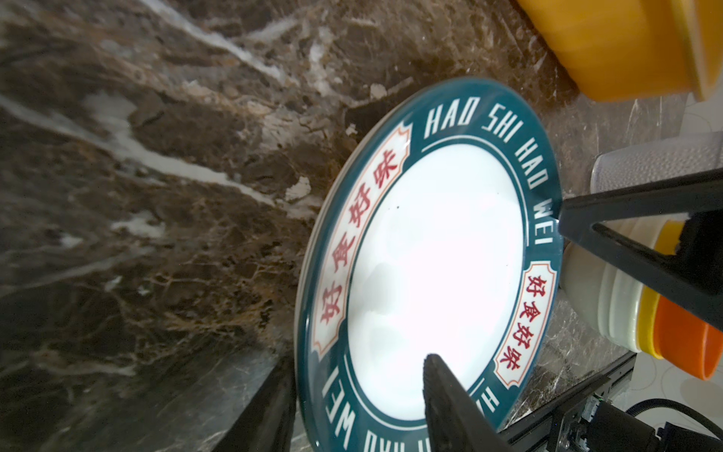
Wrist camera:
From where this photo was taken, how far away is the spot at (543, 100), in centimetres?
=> The spot at (543, 100) sits about 20.4 centimetres away.
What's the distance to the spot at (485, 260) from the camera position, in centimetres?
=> About 16.8 centimetres from the camera.
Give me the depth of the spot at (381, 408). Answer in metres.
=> Roughly 0.130 metres.
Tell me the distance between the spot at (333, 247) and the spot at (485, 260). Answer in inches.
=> About 4.8 inches apart.
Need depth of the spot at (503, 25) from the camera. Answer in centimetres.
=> 16.5 centimetres, roughly.
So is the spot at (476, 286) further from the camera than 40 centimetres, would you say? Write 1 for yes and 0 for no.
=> 0
